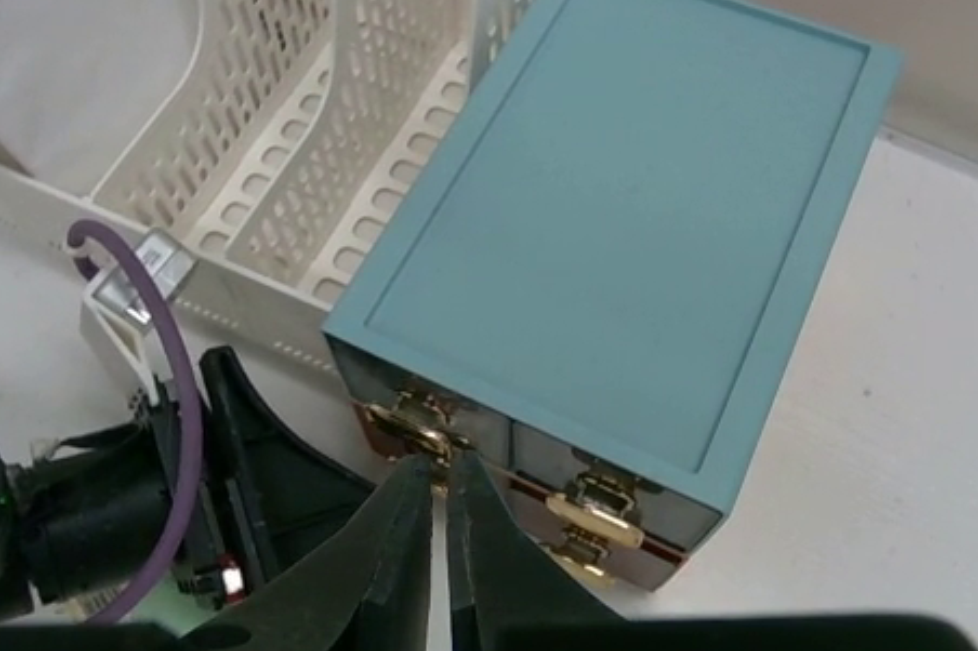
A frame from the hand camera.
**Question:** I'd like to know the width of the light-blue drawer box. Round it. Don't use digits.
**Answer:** Sixteen centimetres

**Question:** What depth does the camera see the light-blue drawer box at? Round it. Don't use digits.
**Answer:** Thirty-three centimetres

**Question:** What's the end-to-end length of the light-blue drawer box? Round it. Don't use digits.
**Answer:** Twenty-three centimetres

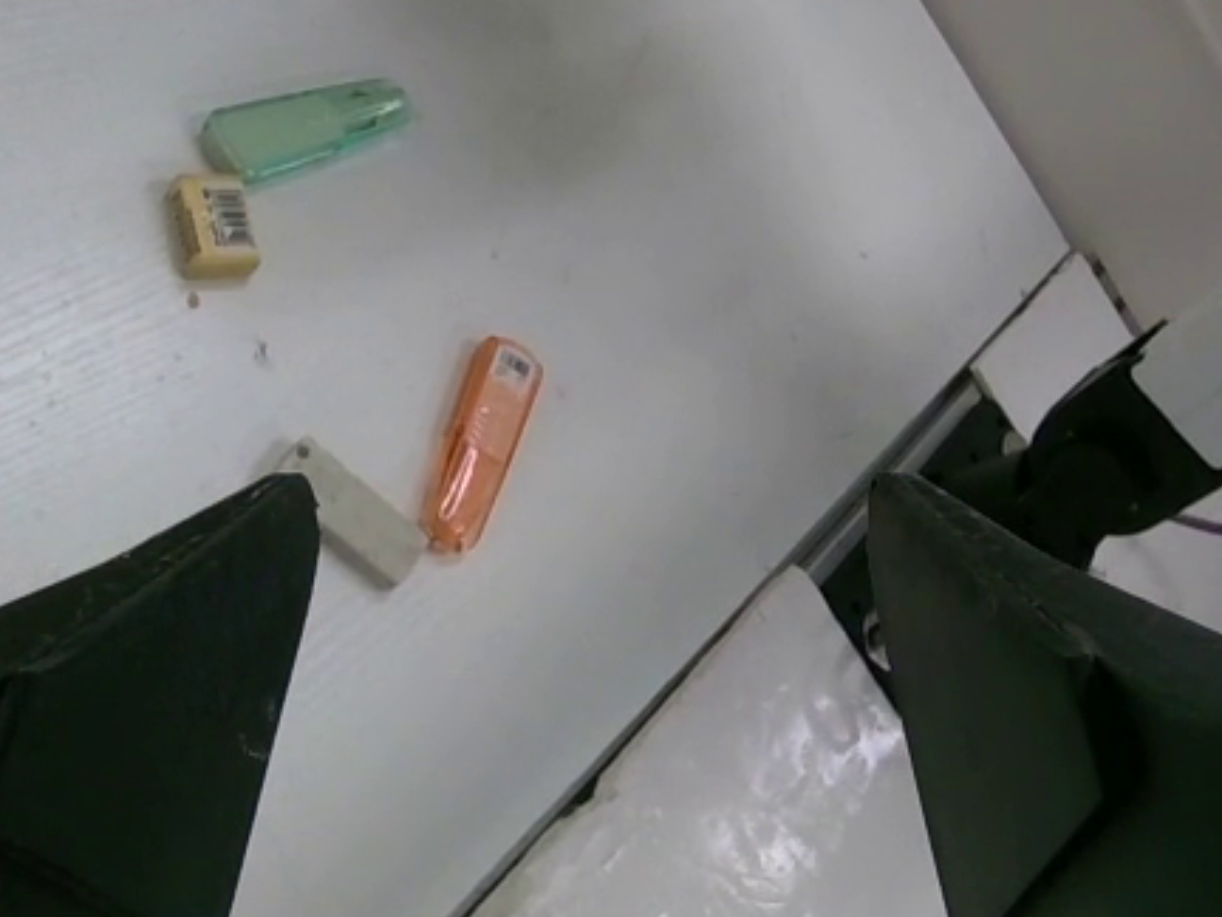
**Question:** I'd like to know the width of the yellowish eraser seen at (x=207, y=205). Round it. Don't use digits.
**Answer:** Two centimetres

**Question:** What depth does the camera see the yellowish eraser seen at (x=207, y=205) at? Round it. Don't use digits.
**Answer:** Thirty-six centimetres

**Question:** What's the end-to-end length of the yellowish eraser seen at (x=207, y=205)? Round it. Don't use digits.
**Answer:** Three centimetres

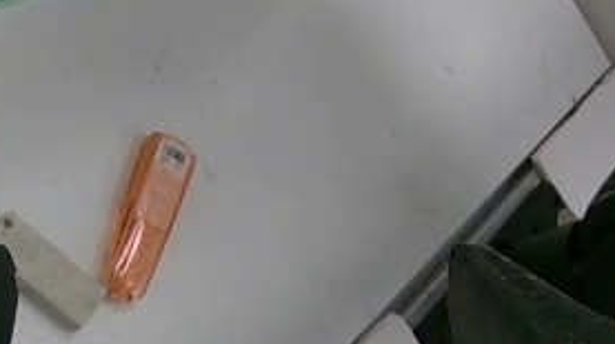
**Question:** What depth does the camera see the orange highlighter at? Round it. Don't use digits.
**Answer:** Forty centimetres

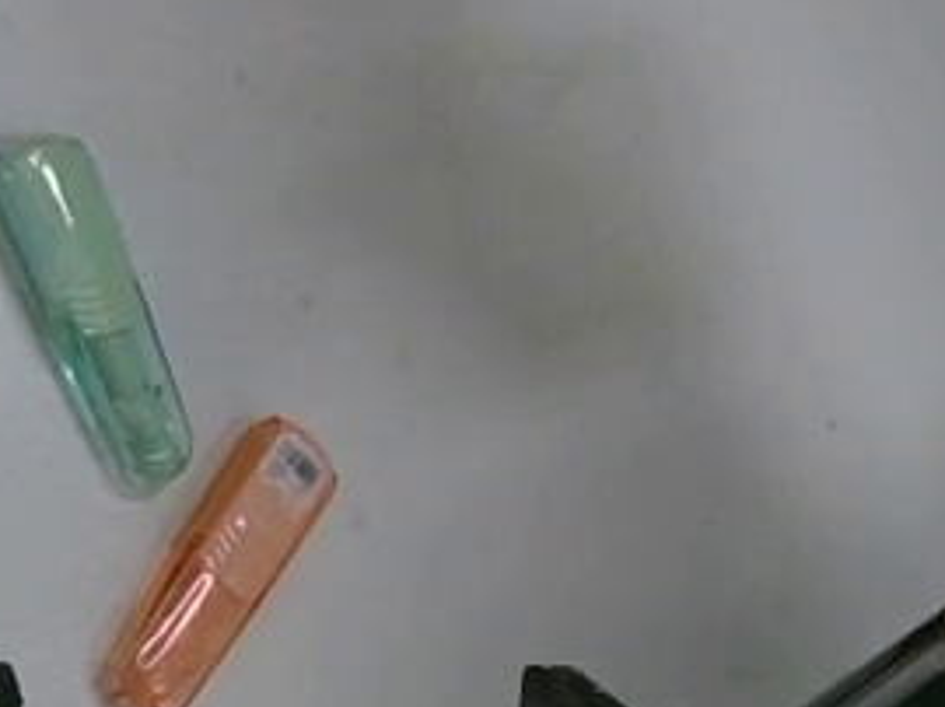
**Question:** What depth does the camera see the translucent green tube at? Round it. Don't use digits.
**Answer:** Thirty-two centimetres

